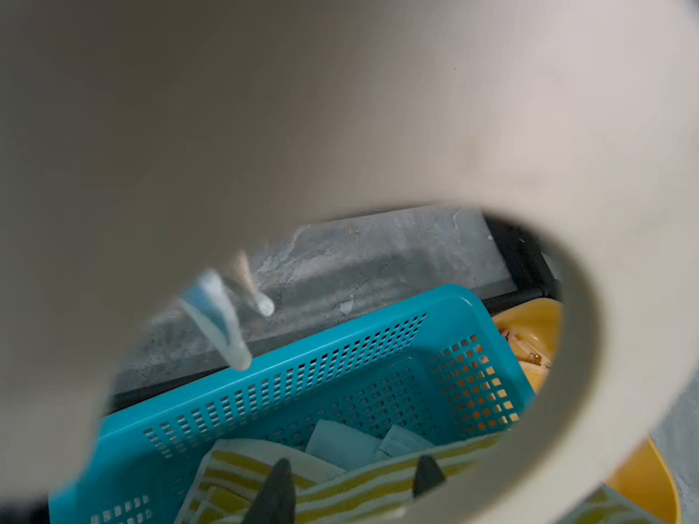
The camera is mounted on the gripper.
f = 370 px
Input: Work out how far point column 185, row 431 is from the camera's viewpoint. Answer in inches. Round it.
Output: 12 in.
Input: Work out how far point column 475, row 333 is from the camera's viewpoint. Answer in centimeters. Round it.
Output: 36 cm.
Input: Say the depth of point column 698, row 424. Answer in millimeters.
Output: 496 mm.
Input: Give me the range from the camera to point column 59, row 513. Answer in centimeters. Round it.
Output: 22 cm.
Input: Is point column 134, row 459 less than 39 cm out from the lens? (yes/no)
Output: Yes.
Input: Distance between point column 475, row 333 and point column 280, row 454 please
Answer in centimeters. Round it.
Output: 21 cm.
